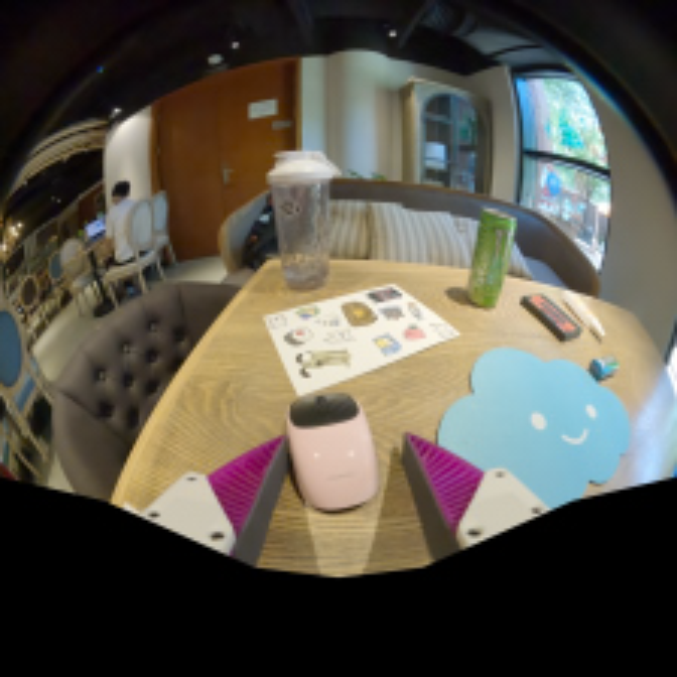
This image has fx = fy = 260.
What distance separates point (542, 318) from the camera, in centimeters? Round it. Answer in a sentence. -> I'd estimate 34 cm.
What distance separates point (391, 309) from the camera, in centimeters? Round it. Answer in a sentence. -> I'd estimate 36 cm.
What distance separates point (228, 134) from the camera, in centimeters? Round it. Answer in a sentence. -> I'd estimate 206 cm.
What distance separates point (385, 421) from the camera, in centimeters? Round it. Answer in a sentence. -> I'd estimate 22 cm.
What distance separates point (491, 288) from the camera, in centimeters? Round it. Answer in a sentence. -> I'd estimate 35 cm.
